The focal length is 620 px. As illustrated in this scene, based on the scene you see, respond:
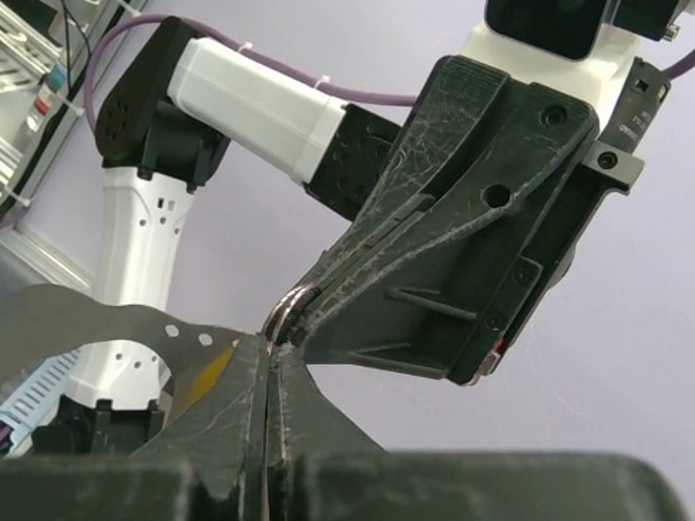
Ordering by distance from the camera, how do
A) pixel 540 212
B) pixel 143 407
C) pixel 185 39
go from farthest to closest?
1. pixel 143 407
2. pixel 185 39
3. pixel 540 212

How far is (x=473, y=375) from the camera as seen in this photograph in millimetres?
219

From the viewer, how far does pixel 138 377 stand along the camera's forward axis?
1.578 ft

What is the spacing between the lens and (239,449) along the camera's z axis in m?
0.081

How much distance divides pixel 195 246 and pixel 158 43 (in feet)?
1.164

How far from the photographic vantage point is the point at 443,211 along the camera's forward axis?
18.9cm

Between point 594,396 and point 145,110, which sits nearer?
point 145,110

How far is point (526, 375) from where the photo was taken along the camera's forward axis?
79.9 centimetres

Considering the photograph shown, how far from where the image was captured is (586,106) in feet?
0.650

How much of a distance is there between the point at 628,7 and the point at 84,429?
44.1 centimetres

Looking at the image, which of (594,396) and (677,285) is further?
(594,396)

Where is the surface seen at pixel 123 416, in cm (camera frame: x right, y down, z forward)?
(-18.0, 12.5, 47.3)

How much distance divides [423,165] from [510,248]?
0.041m

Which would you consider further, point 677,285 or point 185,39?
point 677,285

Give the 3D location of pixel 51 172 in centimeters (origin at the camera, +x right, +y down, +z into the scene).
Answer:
(-37.0, -11.0, 73.8)

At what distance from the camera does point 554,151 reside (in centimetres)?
19.6

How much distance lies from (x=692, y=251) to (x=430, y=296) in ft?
2.051

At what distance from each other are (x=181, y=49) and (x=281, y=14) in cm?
24.0

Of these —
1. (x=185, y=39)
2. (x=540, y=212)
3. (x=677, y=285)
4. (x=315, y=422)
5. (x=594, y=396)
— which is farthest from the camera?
(x=594, y=396)

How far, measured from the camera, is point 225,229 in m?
0.759

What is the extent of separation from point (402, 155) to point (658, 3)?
0.308ft

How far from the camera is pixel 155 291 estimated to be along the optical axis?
1.614ft

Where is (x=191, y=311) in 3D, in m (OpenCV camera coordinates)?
(-0.210, 0.068, 0.807)
